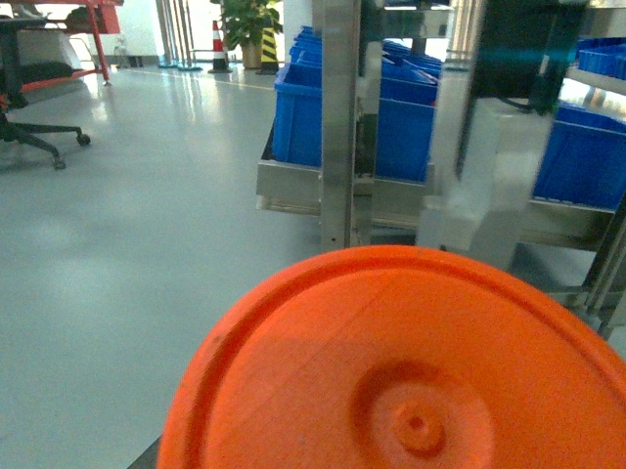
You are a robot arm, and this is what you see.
**Need the camera-distance difference: pixel (355, 152) minus pixel (251, 364).**
About 22.9 inches

**By what amount is pixel (307, 139) deeper than pixel (359, 56)?**
About 7.8 inches

**When you look at this photo, can you tell me which of the two, pixel (320, 110) or pixel (381, 425), is positioned farther away from the camera that took it?**
Pixel (320, 110)

**Please estimate how far pixel (251, 364) lies from pixel (307, 139).**
About 29.8 inches

**Checking: how far is pixel (303, 432) from my camera right now?**
About 3.0 inches

**Between pixel (355, 152) and pixel (381, 425), what's the distance?**
About 24.5 inches

